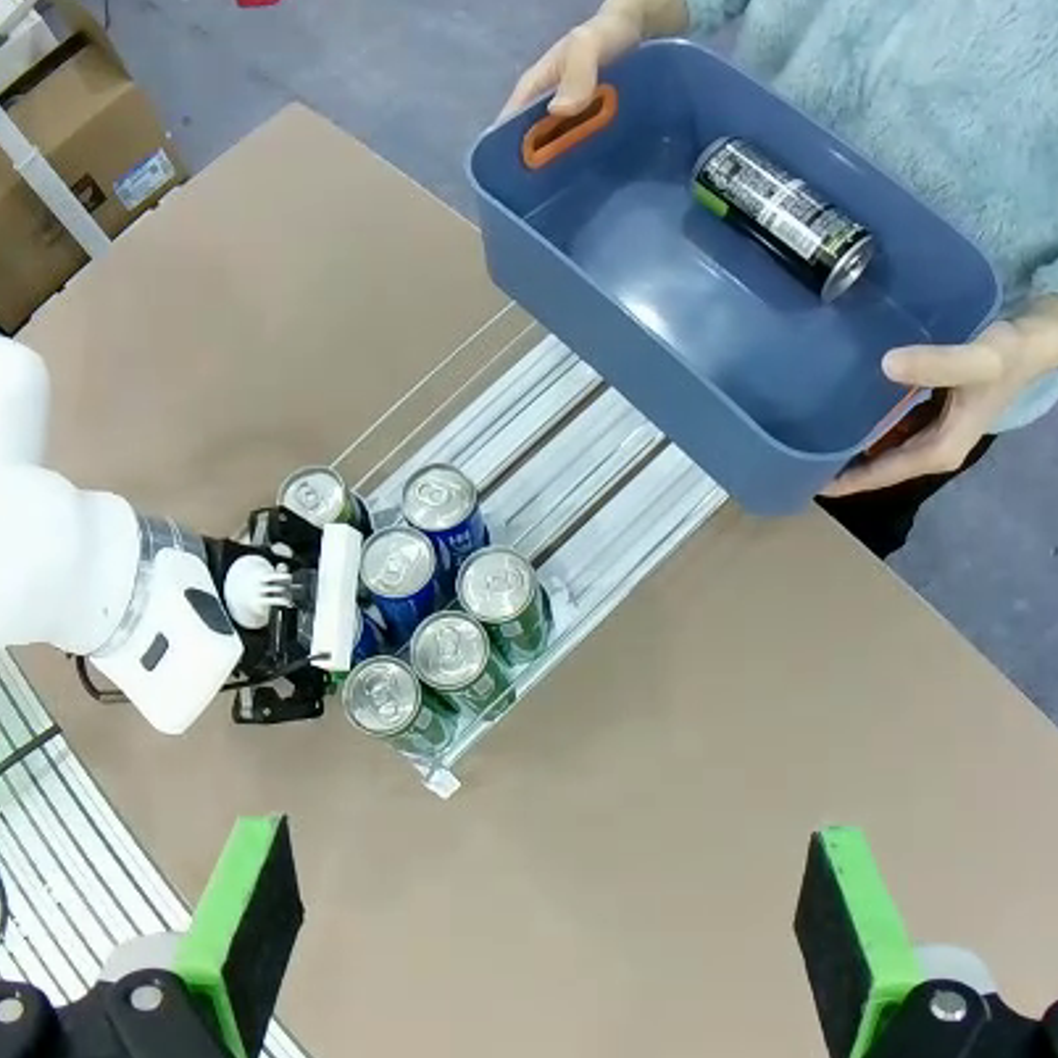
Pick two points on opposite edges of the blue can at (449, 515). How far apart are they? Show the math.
Real size ~ 4.6 cm
Edges: (424, 533), (478, 496)
Size in the image = sqrt((478 - 424)**2 + (533 - 496)**2) = 65 px
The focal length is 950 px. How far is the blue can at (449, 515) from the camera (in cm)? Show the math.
Distance from the camera = focal length * real size / size in the image = 950 * 4.6 / 65 = 67.2 cm
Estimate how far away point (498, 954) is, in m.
0.679
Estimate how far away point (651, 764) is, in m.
0.707
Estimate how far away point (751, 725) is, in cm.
70.7
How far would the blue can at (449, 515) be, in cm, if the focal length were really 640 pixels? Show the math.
Distance from the camera = focal length * real size / size in the image = 640 * 4.6 / 65 = 45.3 cm
